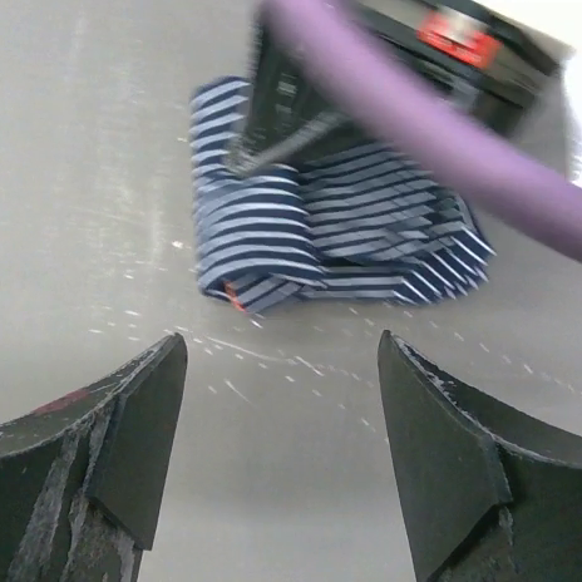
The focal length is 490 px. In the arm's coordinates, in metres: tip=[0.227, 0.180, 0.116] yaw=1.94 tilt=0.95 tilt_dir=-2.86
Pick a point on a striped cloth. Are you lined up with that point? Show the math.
Striped cloth: at (356, 225)
Spot straight below the gripper: (258, 338)
Gap right in the picture: about 0.043 m
Gap up in the picture: about 0.054 m
Picture right, in the arm's axes = (cos(yaw), sin(yaw)) = (cos(1.94), sin(1.94)) = (-0.361, 0.933)
Picture up, in the arm's axes = (-sin(yaw), cos(yaw)) = (-0.933, -0.361)
Move = gap right * picture right + gap up * picture up = 0.043 * (-0.361, 0.933) + 0.054 * (-0.933, -0.361) = (-0.066, 0.021) m
New position = tip + move = (0.227, 0.180) + (-0.066, 0.021) = (0.161, 0.201) m
Length of the move = sqrt((-0.066)^2 + 0.021^2) = 0.069 m
Lined up (within 0.02 m)? 0.069 >= 0.02, so no
